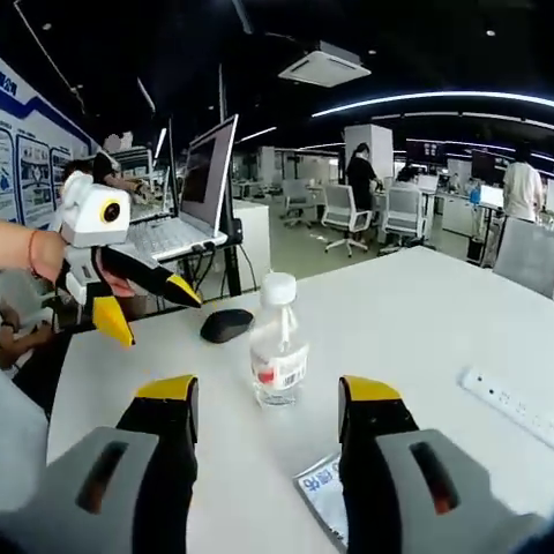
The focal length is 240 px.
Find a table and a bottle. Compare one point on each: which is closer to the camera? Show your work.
Table: pixel (435, 312), depth ≈ 42.7 cm
Bottle: pixel (279, 353), depth ≈ 21.2 cm
Compare the depths: 21.2 < 42.7
Closer: bottle
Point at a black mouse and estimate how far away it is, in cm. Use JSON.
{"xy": [226, 327], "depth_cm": 40.2}
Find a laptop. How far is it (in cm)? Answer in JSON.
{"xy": [196, 191], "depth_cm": 56.6}
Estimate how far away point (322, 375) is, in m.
0.317
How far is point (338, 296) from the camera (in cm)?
53.2
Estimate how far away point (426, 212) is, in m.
2.748
